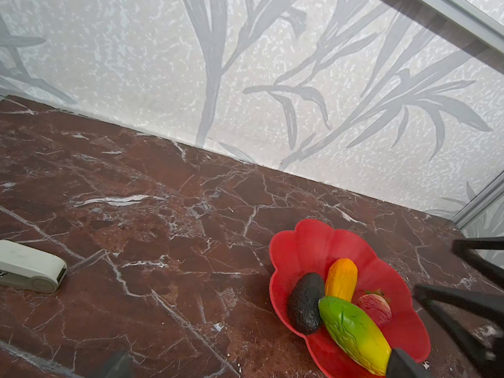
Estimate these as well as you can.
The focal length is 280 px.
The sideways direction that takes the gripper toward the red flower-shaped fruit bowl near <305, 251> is right.
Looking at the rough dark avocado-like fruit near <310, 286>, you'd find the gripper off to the left in this shot.
